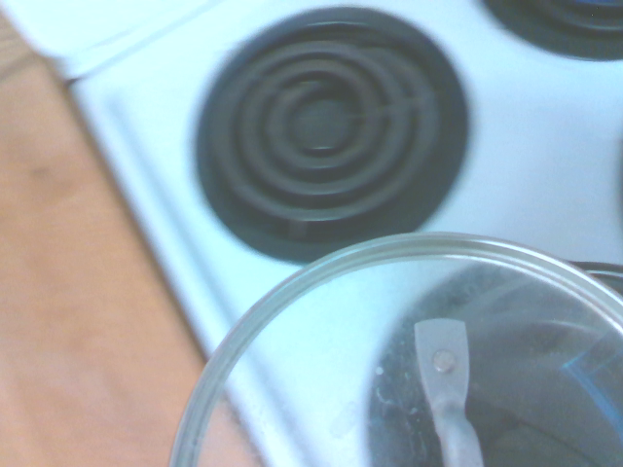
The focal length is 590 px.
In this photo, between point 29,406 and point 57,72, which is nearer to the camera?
point 29,406

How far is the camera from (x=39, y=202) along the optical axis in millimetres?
382

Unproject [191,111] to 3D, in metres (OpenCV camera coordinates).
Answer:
(-0.081, -0.078, 0.395)

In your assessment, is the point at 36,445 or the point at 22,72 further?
the point at 22,72

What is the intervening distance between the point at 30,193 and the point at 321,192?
0.623 ft

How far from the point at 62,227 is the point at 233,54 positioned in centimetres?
15.8

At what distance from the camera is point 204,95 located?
392mm

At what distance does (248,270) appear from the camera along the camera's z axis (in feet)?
1.18

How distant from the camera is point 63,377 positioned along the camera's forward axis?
349 millimetres

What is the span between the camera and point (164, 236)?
37.0 centimetres

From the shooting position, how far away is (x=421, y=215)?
0.35m

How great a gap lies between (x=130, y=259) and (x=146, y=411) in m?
0.09

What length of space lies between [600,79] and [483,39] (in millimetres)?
77

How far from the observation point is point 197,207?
37.4cm

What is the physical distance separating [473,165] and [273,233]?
0.13 meters

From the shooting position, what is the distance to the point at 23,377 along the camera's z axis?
350 millimetres

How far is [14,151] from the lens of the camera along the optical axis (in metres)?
0.39

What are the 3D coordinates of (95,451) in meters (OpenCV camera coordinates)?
(-0.122, 0.126, 0.336)

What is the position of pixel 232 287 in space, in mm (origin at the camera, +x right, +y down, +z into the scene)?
(-49, 36, 357)

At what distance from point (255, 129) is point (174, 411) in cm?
17.6
